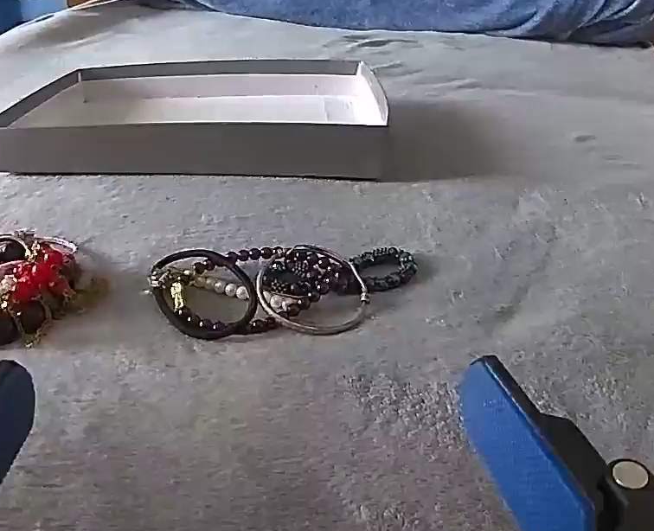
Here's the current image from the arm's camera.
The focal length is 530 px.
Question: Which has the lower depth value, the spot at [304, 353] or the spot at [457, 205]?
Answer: the spot at [304, 353]

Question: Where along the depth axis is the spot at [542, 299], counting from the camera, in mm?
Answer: ~243mm

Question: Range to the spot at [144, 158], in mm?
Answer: ~333mm

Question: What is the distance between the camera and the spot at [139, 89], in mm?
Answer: ~483mm

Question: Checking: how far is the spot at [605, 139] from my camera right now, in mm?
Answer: ~449mm

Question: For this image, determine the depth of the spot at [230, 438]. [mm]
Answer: ~169mm

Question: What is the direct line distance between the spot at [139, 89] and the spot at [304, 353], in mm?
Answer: ~387mm

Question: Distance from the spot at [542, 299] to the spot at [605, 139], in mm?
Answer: ~294mm

